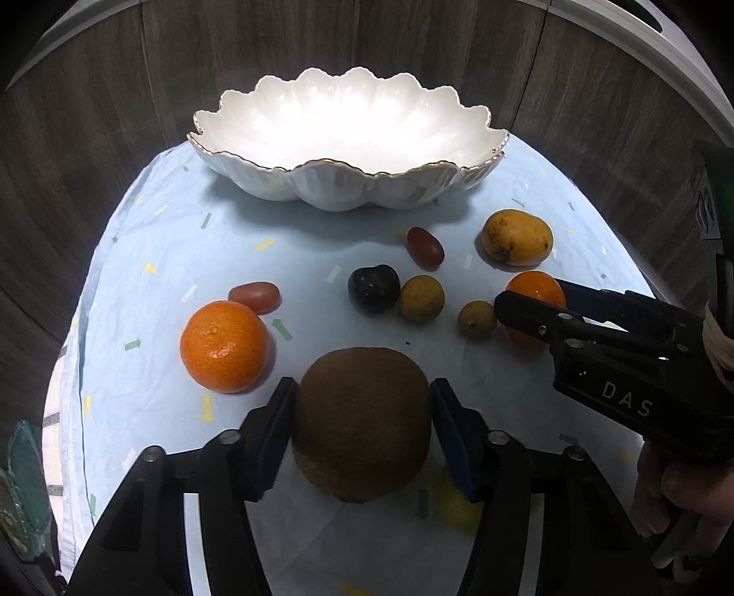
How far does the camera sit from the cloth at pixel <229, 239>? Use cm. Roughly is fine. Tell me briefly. The depth of the cloth at pixel <229, 239> is 18 cm.
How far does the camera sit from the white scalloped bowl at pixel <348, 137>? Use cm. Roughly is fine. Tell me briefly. The depth of the white scalloped bowl at pixel <348, 137> is 27 cm.
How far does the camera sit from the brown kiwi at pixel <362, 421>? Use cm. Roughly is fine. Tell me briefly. The depth of the brown kiwi at pixel <362, 421> is 8 cm.
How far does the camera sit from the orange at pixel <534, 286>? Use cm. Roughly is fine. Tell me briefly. The depth of the orange at pixel <534, 286> is 14 cm.
